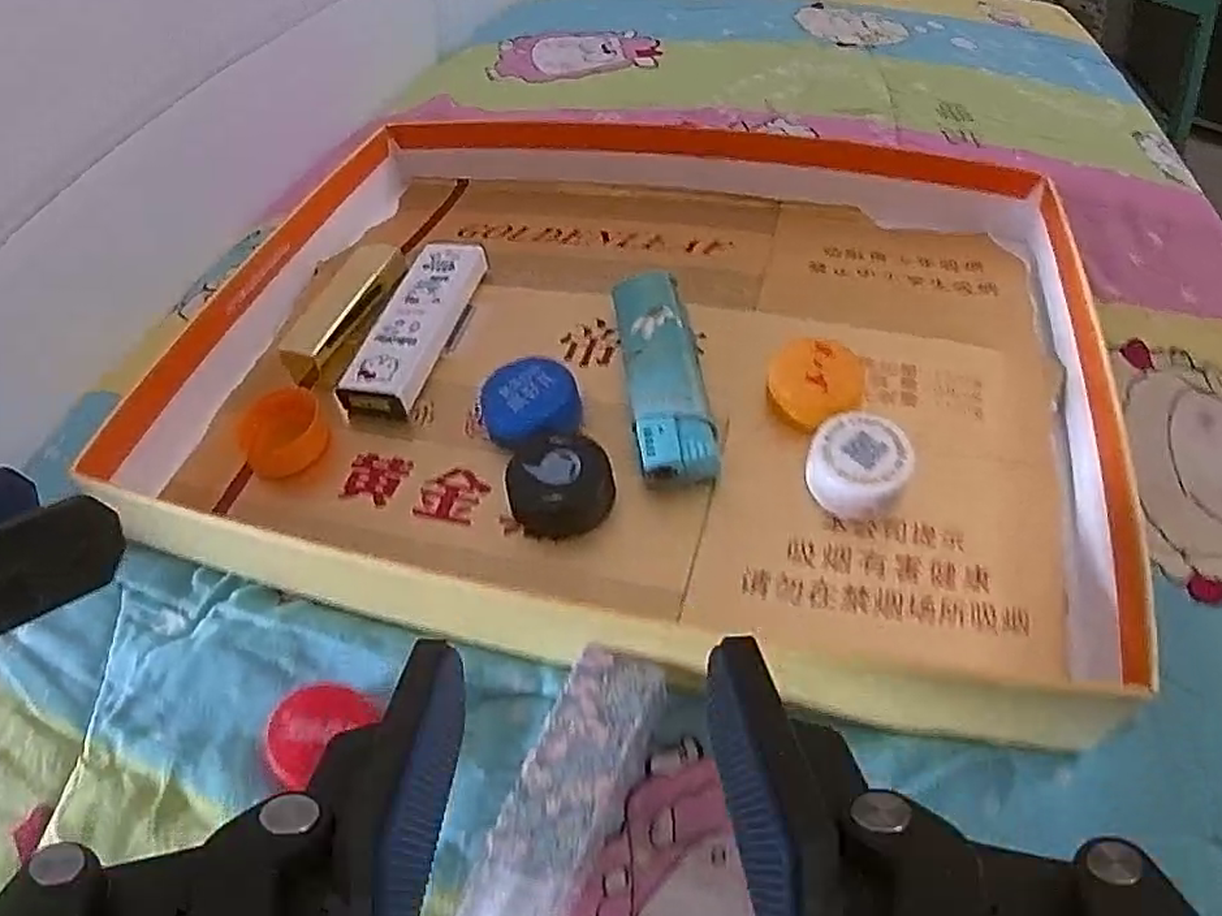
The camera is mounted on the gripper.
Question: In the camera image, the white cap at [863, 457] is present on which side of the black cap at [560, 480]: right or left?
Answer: Right

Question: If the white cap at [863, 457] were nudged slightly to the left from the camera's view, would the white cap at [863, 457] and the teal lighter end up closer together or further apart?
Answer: Closer together

